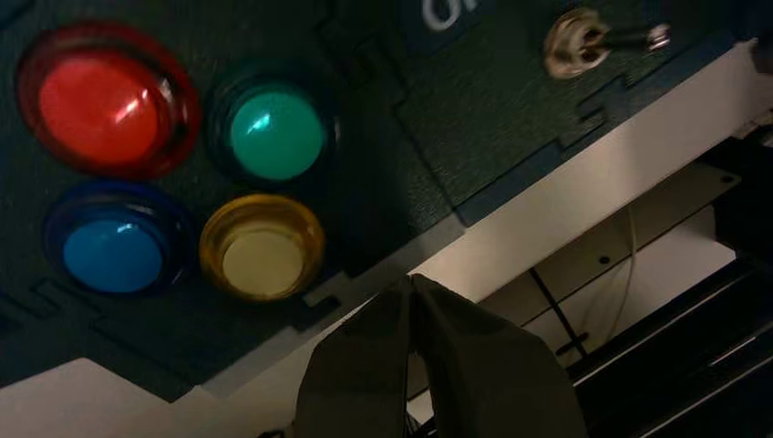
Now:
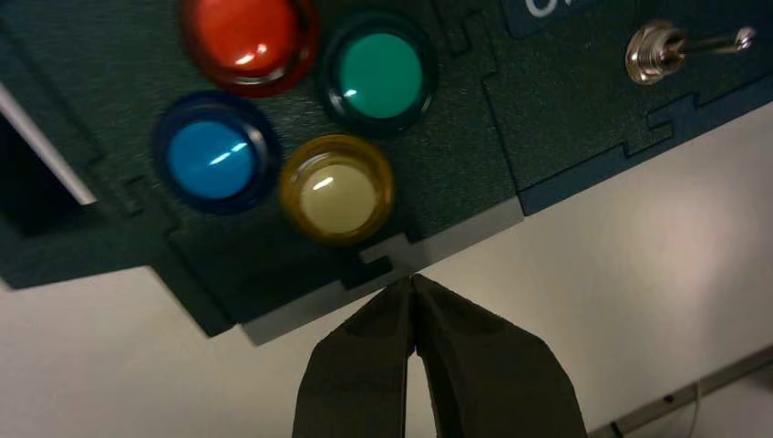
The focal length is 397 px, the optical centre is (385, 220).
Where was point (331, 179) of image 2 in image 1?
moved
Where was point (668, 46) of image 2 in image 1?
moved
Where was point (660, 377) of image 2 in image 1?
[579, 207]
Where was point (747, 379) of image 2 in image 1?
[681, 226]
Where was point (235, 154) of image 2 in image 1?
moved
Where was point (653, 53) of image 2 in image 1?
moved
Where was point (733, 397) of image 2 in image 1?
[669, 247]
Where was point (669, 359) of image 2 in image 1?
[587, 182]
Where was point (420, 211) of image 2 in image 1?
moved
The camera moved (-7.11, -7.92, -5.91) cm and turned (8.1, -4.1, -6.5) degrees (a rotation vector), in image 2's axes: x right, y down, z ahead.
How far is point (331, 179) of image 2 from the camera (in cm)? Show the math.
In image 1: it moved, so can't triangulate
Depth ≈ 11.5 cm
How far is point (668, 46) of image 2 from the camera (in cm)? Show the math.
In image 1: it moved, so can't triangulate
Depth ≈ 11.8 cm
